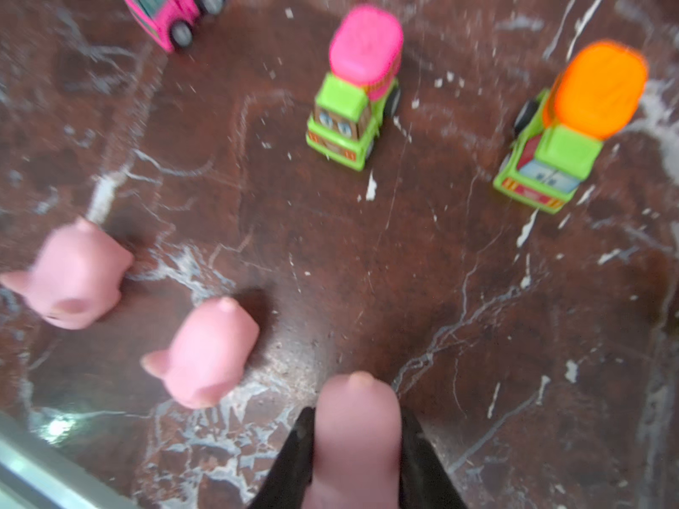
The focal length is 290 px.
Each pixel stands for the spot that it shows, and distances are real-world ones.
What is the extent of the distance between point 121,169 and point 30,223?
57mm

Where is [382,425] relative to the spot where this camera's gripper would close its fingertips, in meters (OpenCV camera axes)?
(0.009, -0.008, -0.017)

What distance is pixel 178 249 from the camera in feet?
0.49

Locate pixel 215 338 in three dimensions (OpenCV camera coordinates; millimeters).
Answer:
(-50, 32, 118)

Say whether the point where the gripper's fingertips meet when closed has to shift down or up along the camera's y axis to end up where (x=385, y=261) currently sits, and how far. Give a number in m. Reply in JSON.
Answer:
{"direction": "up", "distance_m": 0.048}

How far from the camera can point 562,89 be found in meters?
0.10

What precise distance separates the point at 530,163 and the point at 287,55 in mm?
126

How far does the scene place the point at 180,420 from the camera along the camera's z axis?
143 millimetres

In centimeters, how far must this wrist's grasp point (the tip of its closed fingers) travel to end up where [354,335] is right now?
4.4

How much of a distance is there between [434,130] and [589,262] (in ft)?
0.30

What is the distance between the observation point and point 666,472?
11.5 cm

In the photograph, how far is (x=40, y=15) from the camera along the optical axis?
0.17m

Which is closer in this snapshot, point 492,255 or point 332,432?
point 332,432

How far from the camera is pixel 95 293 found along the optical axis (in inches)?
5.35

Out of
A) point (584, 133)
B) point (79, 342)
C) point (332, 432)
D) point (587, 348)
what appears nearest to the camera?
point (332, 432)

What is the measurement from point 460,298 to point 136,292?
161 mm

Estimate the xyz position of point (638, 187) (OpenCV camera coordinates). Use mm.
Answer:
(135, -28, 124)

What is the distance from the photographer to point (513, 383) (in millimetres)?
125

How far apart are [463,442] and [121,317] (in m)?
0.17

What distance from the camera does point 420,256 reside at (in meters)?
0.13

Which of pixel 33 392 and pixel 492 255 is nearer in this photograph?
pixel 492 255

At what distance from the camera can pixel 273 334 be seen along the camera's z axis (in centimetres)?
14.0

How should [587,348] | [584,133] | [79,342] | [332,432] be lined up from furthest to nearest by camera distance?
[79,342] → [587,348] → [584,133] → [332,432]

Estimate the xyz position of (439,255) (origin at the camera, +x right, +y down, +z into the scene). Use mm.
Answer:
(47, 1, 133)

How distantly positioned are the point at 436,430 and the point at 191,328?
114 millimetres

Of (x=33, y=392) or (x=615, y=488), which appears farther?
(x=33, y=392)

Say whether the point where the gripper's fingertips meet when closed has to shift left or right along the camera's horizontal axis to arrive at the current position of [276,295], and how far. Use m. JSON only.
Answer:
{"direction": "left", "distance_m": 0.033}
